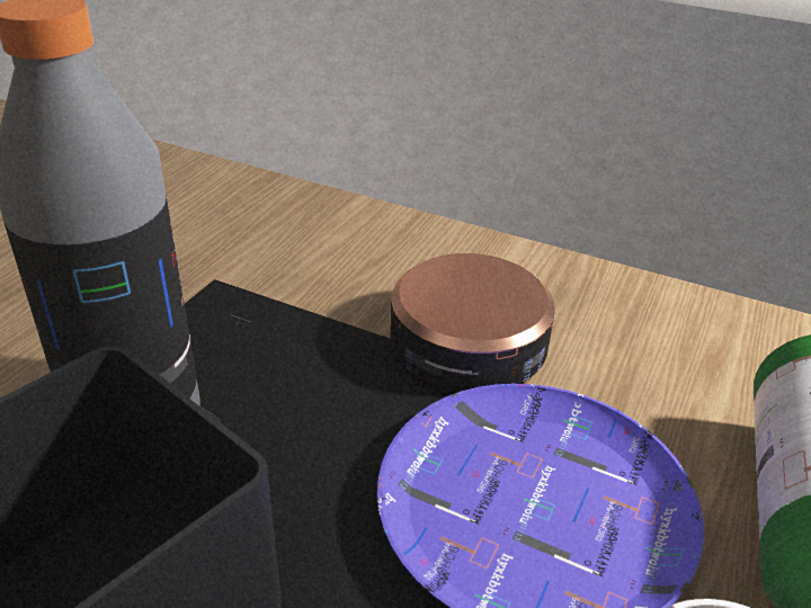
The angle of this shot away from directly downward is 53°.
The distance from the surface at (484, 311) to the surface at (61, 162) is 8.2 inches.
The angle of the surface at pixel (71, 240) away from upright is 1°.
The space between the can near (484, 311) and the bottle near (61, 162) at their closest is 4.0 inches.
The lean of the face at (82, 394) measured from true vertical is 0°.
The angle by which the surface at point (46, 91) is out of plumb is 25°.
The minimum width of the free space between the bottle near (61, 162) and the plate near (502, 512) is 3.8 inches.
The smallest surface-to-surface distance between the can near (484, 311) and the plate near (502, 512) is 0.2 inches.
